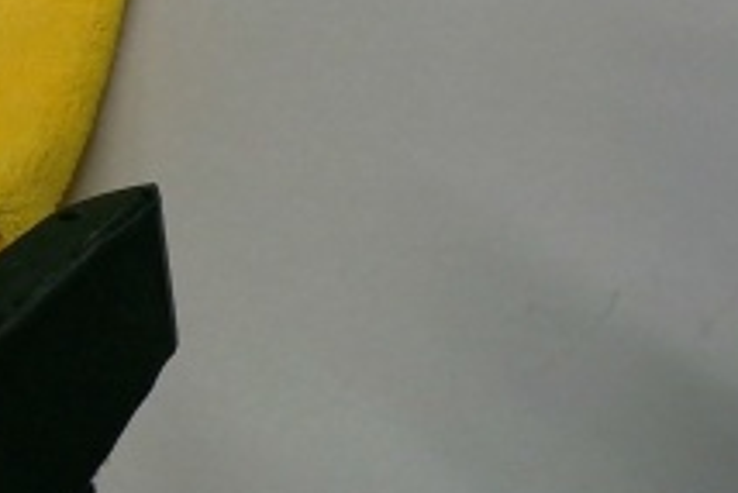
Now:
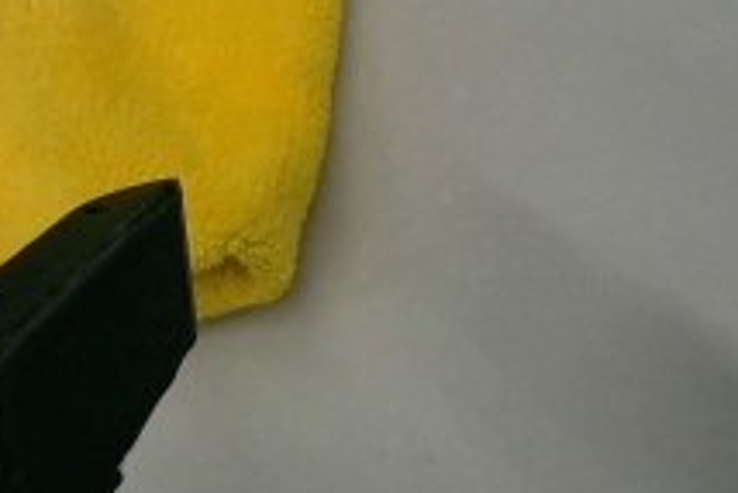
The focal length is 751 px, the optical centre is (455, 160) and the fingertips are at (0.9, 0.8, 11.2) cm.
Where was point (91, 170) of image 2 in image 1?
out of view
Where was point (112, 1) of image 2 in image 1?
out of view
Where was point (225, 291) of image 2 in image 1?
out of view
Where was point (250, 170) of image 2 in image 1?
[11, 155]
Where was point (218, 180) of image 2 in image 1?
out of view
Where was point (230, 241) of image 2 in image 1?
out of view
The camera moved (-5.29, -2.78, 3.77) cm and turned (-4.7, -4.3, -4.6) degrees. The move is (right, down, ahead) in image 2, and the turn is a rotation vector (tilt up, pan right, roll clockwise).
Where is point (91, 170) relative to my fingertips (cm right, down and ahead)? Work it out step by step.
In image 1: out of view, so can't triangulate
Depth ≈ 16.7 cm
Right of the camera = (x - centre x) * depth / focal length = (91 - 455) * 16.7 / 751 = -8.1 cm
Down from the camera = (y - centre y) * depth / focal length = (170 - 160) * 16.7 / 751 = 0.2 cm
From the fingertips = (right, down, depth) - fingertips = (-8.1, 0.2, 16.7) - (0.9, 0.8, 11.2) = (-9.0, -0.6, 5.5) cm
Would closing now pinch that exact spot? no
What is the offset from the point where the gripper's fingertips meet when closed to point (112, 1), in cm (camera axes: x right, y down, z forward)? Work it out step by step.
In image 1: out of view, so can't triangulate
Depth ≈ 20.1 cm
Right of the camera = (x - centre x) * depth / focal length = (112 - 455) * 20.1 / 751 = -9.2 cm
Down from the camera = (y - centre y) * depth / focal length = (1 - 160) * 20.1 / 751 = -4.3 cm
From the fingertips = (right, down, depth) - fingertips = (-9.2, -4.3, 20.1) - (0.9, 0.8, 11.2) = (-10.1, -5.1, 8.9) cm
Would closing now pinch that exact spot? no
